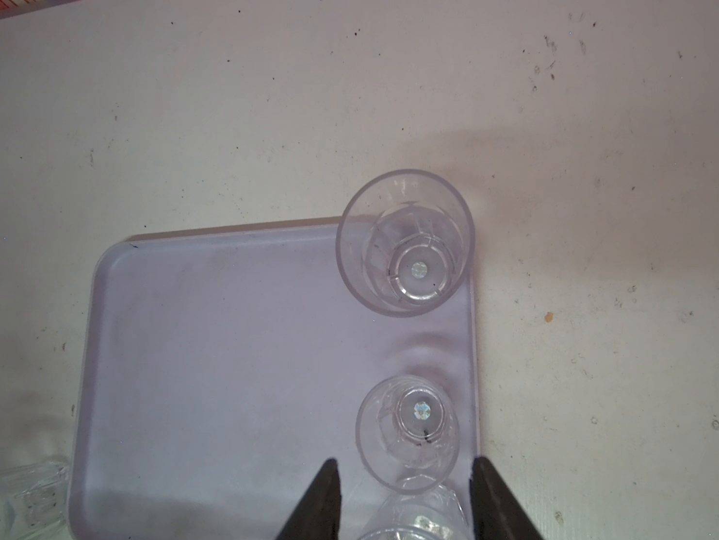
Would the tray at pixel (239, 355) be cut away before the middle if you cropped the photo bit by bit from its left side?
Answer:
Yes
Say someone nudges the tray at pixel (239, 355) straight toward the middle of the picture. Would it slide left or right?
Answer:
Right
